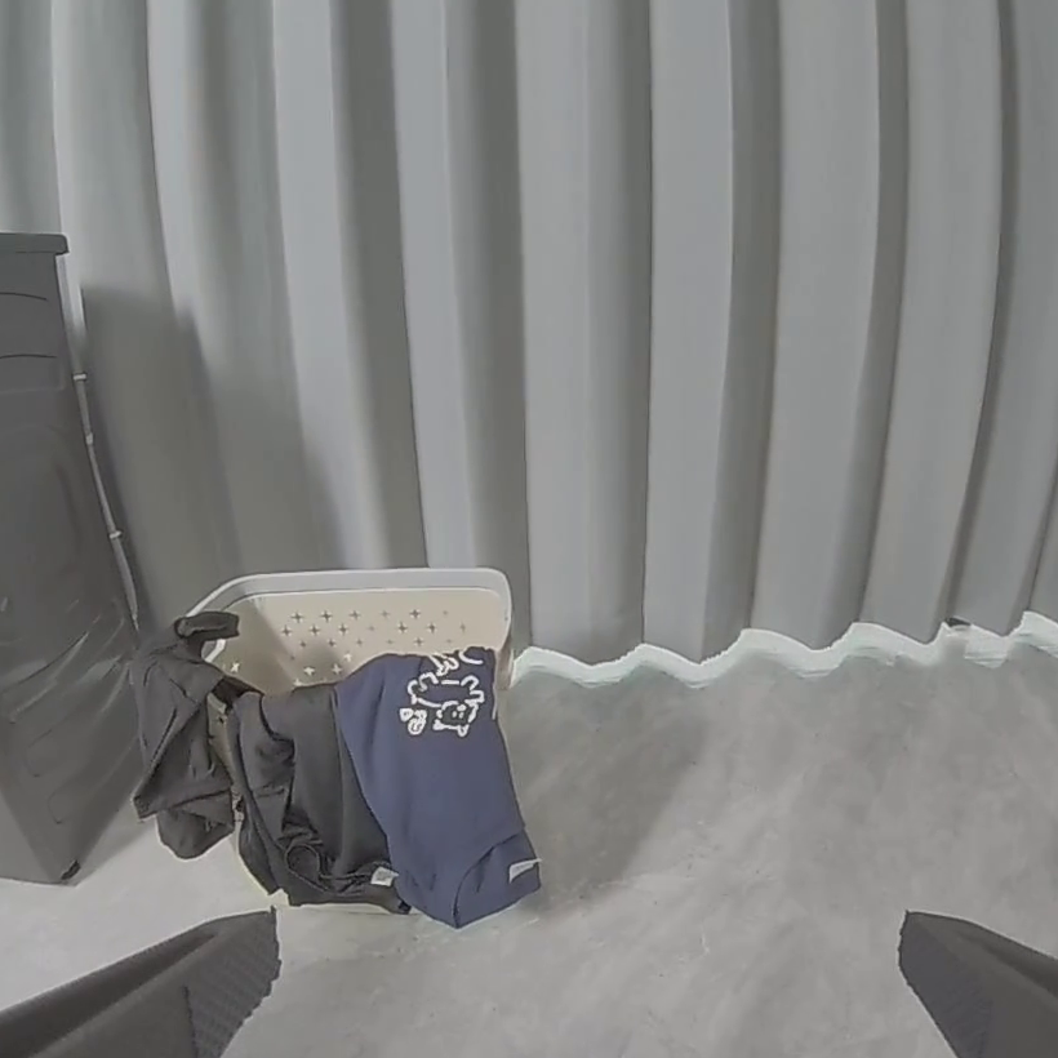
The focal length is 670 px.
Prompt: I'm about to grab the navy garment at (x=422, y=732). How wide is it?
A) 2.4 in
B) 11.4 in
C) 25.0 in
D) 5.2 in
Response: D)

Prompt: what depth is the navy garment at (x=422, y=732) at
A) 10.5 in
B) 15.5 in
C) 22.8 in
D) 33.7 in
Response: C)

